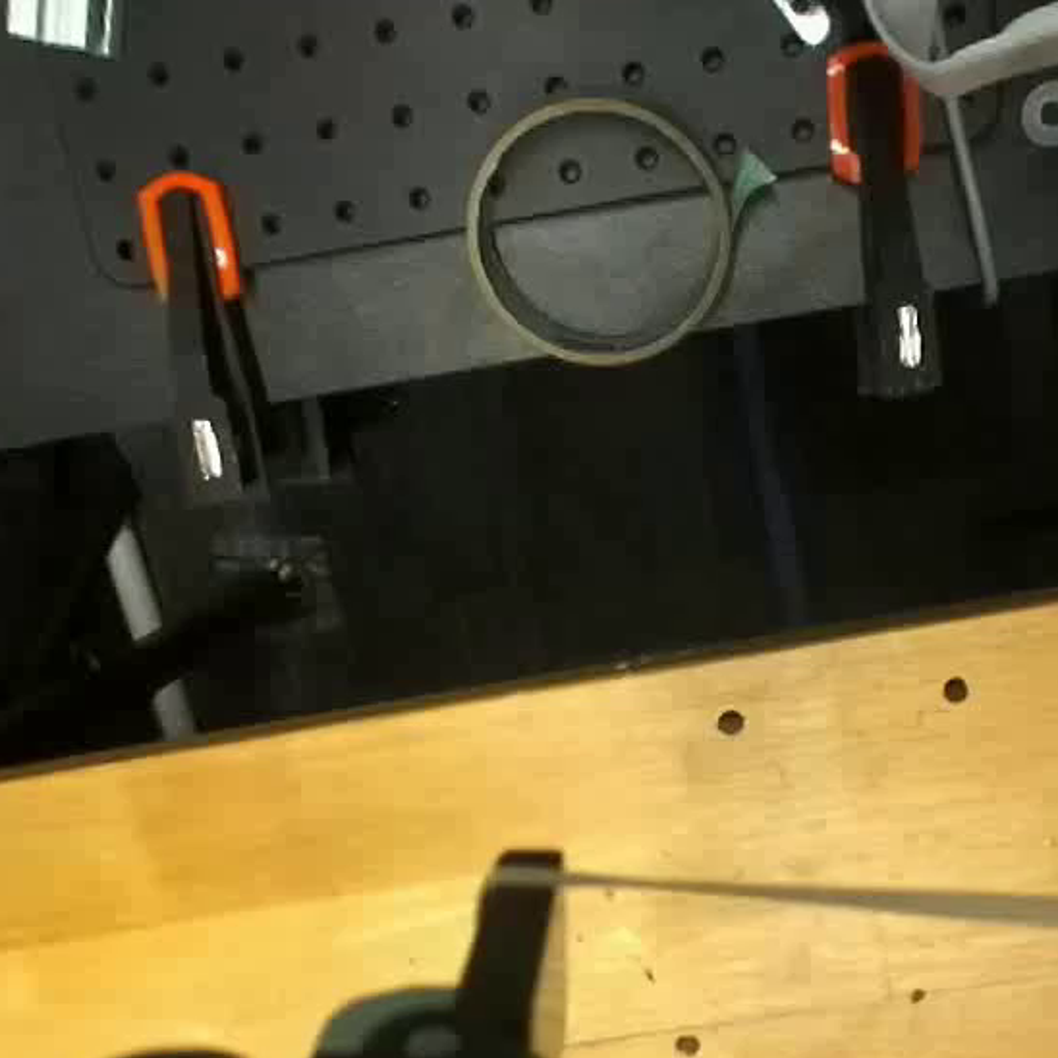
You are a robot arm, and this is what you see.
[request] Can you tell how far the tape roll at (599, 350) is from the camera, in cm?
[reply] 51.4
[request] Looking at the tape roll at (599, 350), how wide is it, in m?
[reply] 0.097
